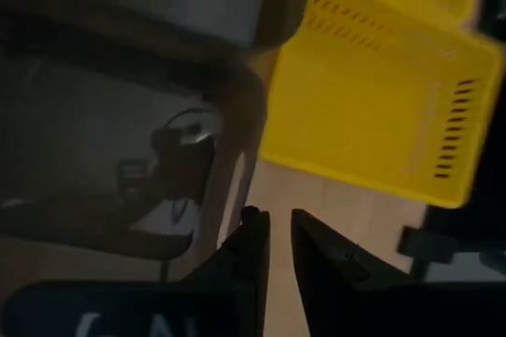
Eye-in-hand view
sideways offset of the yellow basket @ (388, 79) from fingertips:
right by 9.9 cm
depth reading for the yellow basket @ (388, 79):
25.1 cm
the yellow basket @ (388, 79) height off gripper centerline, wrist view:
up by 4.2 cm
